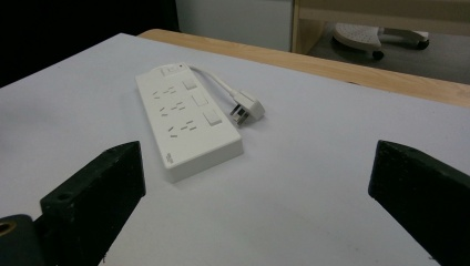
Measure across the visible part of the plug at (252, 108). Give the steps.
True size: about 3.5 cm
Edge pixels: (235, 108), (263, 108)
Size in the image = 263 - 235 = 28 px
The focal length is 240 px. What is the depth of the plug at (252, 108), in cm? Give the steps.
Distance = focal length * true size / size in the image = 240 * 3.5 / 28 = 30.0 cm
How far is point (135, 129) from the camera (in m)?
0.326
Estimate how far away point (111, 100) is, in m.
0.384
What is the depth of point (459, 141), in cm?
25.7
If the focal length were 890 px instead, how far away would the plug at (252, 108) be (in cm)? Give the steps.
Distance = focal length * true size / size in the image = 890 * 3.5 / 28 = 111.2 cm
